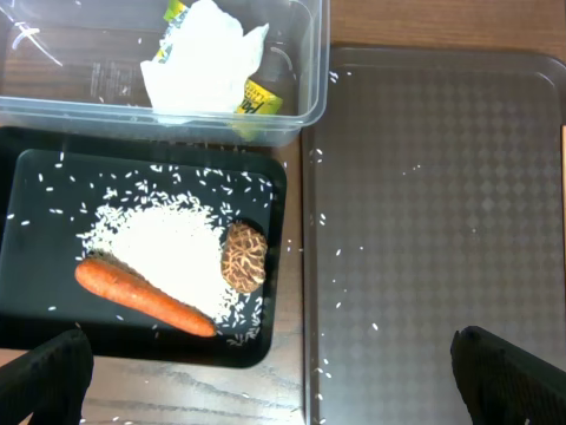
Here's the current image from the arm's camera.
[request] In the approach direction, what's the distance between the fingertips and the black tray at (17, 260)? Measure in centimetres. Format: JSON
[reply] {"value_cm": 22.8}
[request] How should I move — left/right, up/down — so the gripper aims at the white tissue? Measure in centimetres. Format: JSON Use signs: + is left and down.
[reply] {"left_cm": 6.9, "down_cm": -2.5}
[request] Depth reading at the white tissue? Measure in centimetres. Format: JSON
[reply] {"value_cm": 34.2}
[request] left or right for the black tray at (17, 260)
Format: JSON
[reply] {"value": "left"}
